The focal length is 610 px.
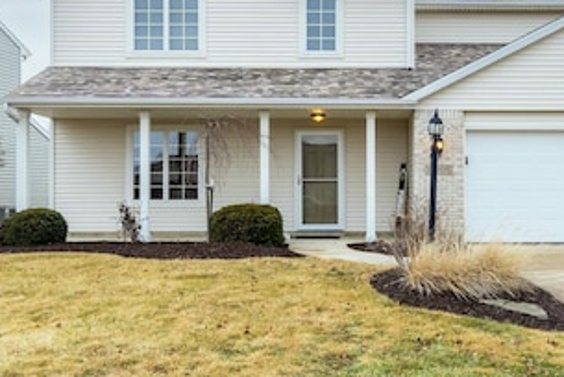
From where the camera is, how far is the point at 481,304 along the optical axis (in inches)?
247

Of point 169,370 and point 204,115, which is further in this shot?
point 204,115

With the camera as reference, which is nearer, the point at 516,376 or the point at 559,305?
the point at 516,376

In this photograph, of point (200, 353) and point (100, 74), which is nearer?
point (200, 353)

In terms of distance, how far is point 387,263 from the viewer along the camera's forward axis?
9.41m

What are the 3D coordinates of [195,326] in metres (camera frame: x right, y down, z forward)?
(-0.78, 1.28, 5.82)

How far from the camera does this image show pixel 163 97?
12.6m

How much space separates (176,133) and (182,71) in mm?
1429

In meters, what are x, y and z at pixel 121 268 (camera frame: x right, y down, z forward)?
(-2.21, 1.13, 8.98)

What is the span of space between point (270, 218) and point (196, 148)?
3.69m

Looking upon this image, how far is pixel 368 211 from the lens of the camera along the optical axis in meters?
12.1

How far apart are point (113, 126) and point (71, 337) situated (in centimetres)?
955

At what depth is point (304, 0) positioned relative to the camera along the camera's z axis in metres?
13.9

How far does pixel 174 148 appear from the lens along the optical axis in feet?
47.0

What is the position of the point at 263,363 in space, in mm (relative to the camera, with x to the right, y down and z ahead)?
(-126, 1335, 4723)

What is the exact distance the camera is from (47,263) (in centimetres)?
955

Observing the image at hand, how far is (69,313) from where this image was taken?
255 inches

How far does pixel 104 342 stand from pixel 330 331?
6.28 ft

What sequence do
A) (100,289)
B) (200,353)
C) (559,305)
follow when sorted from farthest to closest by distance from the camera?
1. (100,289)
2. (559,305)
3. (200,353)

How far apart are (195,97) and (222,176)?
7.64ft

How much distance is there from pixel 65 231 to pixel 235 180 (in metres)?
3.75

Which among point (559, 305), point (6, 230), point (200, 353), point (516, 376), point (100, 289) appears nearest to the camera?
point (516, 376)

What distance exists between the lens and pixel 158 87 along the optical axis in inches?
514
